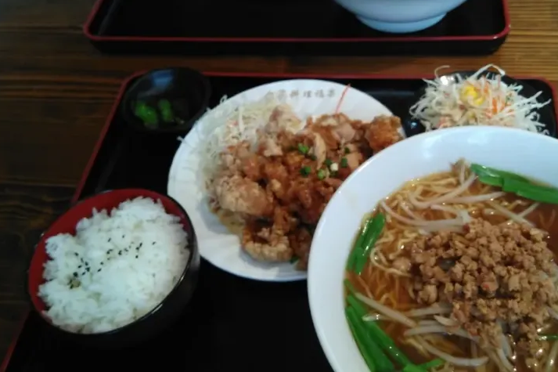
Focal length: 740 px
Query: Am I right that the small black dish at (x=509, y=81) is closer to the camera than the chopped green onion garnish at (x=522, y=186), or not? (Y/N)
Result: N.
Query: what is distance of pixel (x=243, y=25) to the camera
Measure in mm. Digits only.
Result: 746
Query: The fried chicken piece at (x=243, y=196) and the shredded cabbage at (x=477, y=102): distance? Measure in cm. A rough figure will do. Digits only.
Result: 22
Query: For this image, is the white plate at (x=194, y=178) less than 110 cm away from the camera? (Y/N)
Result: Y.
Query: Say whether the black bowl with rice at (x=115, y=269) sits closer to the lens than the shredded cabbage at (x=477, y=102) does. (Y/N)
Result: Y.
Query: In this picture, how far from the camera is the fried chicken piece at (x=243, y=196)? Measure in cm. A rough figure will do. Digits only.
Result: 57
